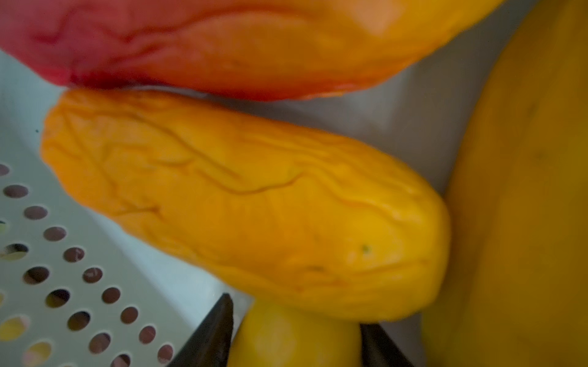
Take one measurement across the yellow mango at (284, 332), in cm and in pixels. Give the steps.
Real size ≈ 4.0 cm
Endpoints: (237, 332), (359, 332)
Apparent size = 359 − 237 = 122 px
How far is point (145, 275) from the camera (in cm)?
12.9
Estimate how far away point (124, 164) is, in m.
0.055
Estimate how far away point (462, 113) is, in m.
0.062
